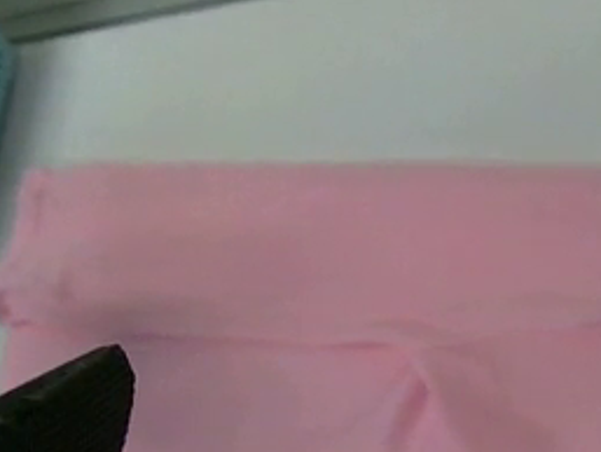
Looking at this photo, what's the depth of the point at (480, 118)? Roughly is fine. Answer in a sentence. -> Looking through the camera, the point at (480, 118) is about 50 centimeters away.
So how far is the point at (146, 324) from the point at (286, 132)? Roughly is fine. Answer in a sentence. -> Going straight from the point at (146, 324) to the point at (286, 132) covers 16 centimeters.
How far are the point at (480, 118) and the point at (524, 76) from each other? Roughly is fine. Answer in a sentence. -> From the point at (480, 118) to the point at (524, 76) it is 3 centimeters.
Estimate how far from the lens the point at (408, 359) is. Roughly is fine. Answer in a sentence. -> Seen from the camera, the point at (408, 359) lies at a depth of 48 centimeters.
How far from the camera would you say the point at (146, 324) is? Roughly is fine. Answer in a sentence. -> The distance from the camera to the point at (146, 324) is 62 centimeters.
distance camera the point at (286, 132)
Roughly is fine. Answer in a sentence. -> The distance between the lens and the point at (286, 132) is 60 centimeters.
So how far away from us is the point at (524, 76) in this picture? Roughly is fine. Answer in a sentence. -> Along the camera's viewing axis, the point at (524, 76) is 49 centimeters out.
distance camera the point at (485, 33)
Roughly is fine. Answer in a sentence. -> The distance from the camera to the point at (485, 33) is 52 centimeters.
